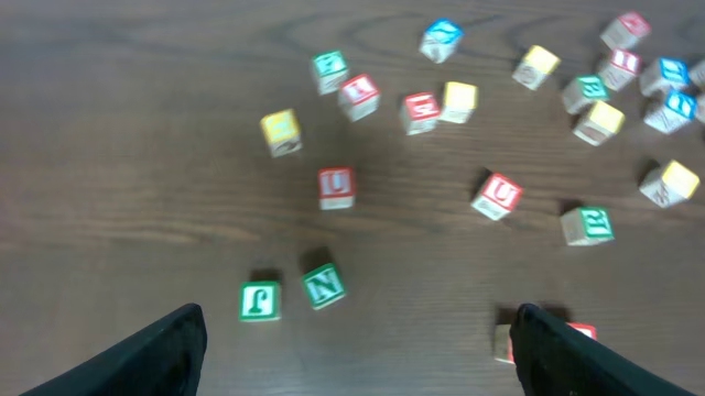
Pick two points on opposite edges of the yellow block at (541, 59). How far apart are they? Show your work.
Physical size ≈ 3.3 cm
Opposite edges: (529, 51), (554, 67)
Size in the image = √((554 − 529)² + (67 − 51)²) = 30 px
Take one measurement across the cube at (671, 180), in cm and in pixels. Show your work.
Physical size ≈ 4.3 cm
Opposite edges: (657, 203), (682, 166)
Size in the image = √((682 − 657)² + (203 − 166)²) = 45 px
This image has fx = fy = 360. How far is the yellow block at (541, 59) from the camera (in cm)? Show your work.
Depth = focal length × physical size / size in the image = 360 × 3.3 / 30 = 39.6 cm
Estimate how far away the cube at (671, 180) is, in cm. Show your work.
Depth = focal length × physical size / size in the image = 360 × 4.3 / 45 = 34.4 cm
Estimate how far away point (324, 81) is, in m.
0.381
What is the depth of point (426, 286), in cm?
33.4
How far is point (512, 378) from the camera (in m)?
0.311
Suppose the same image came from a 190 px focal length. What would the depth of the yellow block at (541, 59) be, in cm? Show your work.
Depth = focal length × physical size / size in the image = 190 × 3.3 / 30 = 20.9 cm
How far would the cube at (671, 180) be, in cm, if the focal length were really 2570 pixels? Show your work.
Depth = focal length × physical size / size in the image = 2570 × 4.3 / 45 = 245.6 cm
